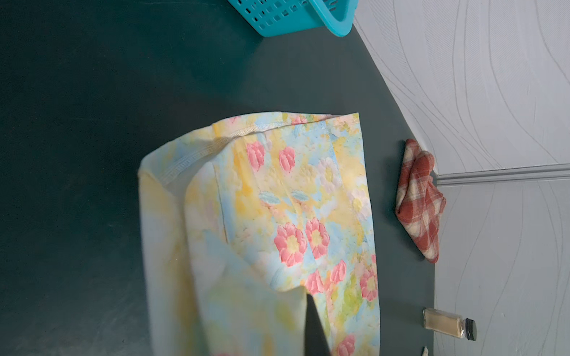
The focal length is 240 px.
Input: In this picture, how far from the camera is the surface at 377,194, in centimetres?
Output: 47.7 centimetres
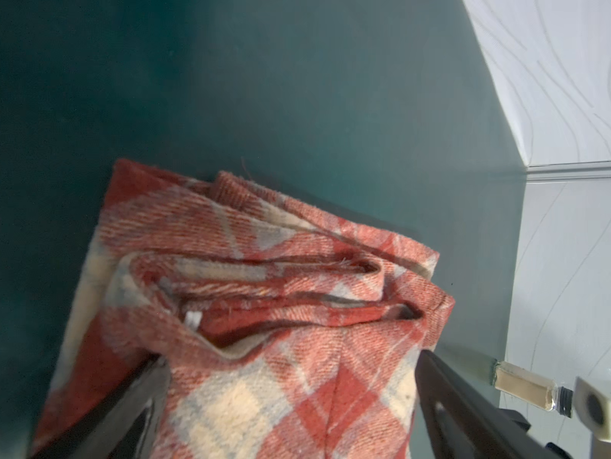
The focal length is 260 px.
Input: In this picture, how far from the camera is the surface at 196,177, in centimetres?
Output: 11.6 centimetres
